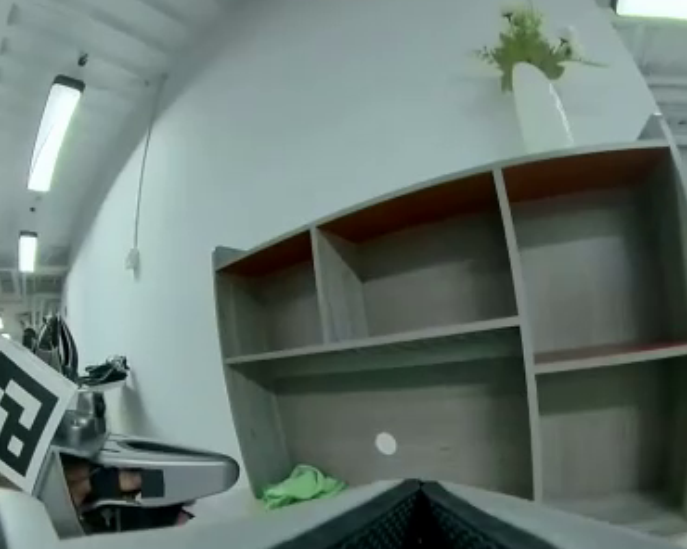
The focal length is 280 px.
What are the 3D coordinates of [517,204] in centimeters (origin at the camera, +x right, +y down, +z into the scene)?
(28.8, -13.5, 43.1)

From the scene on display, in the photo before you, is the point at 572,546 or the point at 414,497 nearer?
the point at 572,546

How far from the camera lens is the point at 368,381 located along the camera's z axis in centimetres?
54.8

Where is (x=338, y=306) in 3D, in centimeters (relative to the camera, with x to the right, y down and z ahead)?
(-0.9, 5.6, 50.3)

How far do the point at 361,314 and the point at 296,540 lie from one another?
1.669 feet

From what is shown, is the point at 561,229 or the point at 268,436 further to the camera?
the point at 268,436

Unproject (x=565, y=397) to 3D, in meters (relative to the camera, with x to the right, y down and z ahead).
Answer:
(0.356, 0.190, 0.329)

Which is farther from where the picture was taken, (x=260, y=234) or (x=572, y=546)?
(x=260, y=234)

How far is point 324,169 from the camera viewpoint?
69.3 cm

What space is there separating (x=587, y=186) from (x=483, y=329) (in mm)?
306

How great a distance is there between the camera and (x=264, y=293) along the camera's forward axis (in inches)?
29.75

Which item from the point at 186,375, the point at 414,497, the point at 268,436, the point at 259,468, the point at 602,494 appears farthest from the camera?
the point at 186,375

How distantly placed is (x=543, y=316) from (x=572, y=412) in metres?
0.177

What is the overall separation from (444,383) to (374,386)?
151mm

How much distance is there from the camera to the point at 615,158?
268mm

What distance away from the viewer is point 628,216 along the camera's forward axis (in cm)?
31.7

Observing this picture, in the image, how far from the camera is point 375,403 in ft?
1.746

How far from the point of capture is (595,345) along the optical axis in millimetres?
316

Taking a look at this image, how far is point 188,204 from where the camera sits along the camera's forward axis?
1.097 meters

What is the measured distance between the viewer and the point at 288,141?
0.789 metres

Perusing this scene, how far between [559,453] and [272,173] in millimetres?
939

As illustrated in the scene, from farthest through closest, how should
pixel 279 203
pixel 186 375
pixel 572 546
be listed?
pixel 186 375, pixel 279 203, pixel 572 546

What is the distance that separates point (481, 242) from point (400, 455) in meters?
0.453
